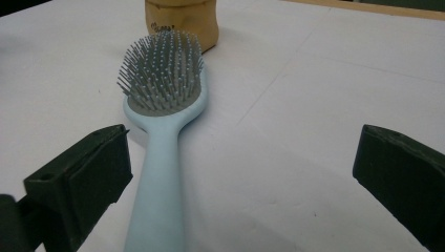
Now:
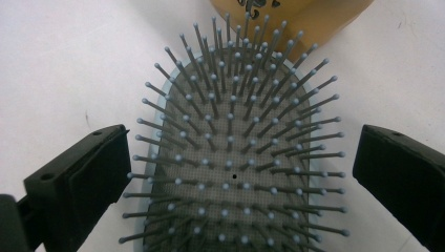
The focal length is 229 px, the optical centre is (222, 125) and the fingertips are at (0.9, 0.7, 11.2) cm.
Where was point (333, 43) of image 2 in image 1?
[218, 47]
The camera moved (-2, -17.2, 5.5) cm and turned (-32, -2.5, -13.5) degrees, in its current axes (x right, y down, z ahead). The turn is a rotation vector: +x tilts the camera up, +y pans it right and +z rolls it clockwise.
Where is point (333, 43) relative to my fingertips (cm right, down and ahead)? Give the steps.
In image 1: (218, 47)
Lens distortion: small
Without the rotation = (218, 47) rotated by (32, 2.5, 13.5) degrees = (277, -151)
Shift in y = -151 - 43 = -194 px
Pixels from centre = -151 - 125 = -276 px
Depth = (focal length * move down - pixels from centre * move ahead) / shift = (229 * (-17.2) - (-276) * 5.5) / (-194) = (-3938.8 - (-1518)) / (-194) = -2420.8 / (-194) = 12.5 cm
Right of the camera = (x - centre x) * depth / focal length = (333 - 222) * 12.5 / 229 = 6.1 cm
Down from the camera = (y - centre y) * depth / focal length = (43 - 125) * 12.5 / 229 = -4.5 cm
Offset = (right, down, depth) - fingertips = (6.1, -4.5, 12.5) - (0.9, 0.7, 11.2) = (5.2, -5.2, 1.3) cm
Between the fingers? no
